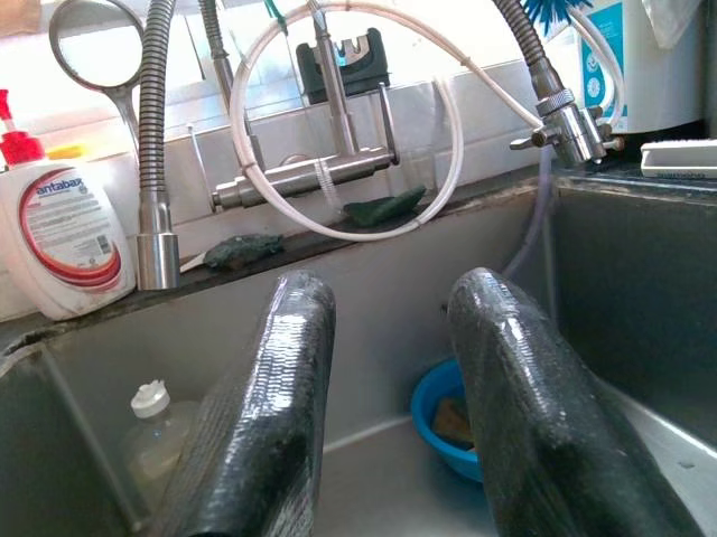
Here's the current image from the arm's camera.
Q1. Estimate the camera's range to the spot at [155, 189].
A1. 10.1 inches

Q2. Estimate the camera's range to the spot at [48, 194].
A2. 14.3 inches

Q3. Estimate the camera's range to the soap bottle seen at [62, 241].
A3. 14.5 inches

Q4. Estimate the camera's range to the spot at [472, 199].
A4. 18.3 inches

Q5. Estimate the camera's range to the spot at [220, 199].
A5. 15.8 inches

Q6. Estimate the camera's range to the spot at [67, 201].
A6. 14.6 inches

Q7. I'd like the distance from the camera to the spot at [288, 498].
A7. 2.2 inches

